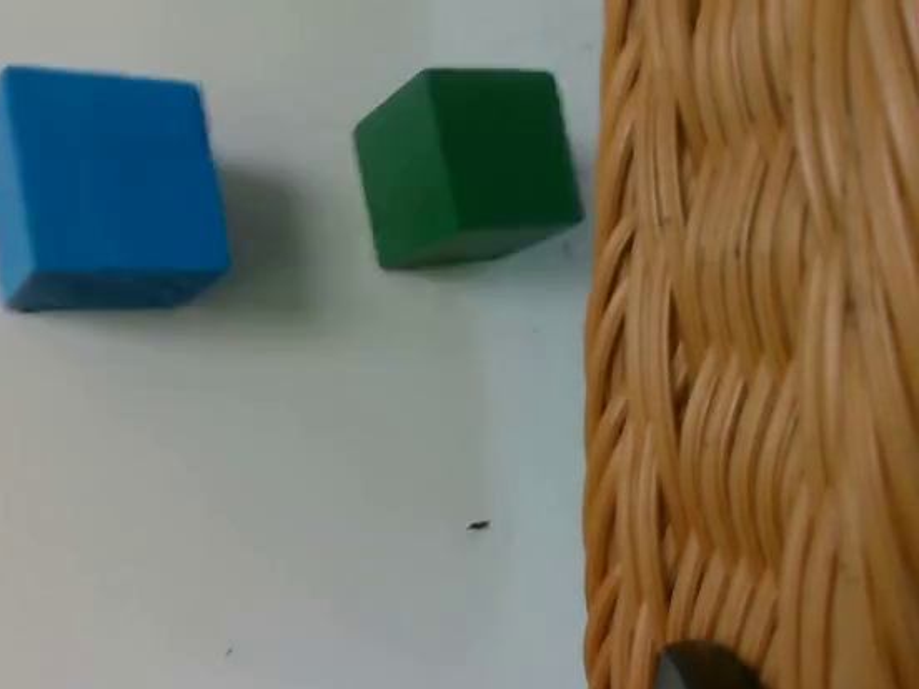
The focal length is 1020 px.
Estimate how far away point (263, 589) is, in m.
0.319
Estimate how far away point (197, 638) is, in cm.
30.7
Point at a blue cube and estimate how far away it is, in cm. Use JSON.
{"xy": [102, 187], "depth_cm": 26.3}
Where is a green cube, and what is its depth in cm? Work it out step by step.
Pixel: (468, 163)
Edge pixels: (362, 184), (568, 141)
Size in the image = sqrt((568 - 362)^2 + (184 - 141)^2) = 210 px
Actual size: about 6.9 cm
Distance from the camera = focal length * actual size / size in the image = 1020 * 6.9 / 210 = 33.5 cm
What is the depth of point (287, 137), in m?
0.346
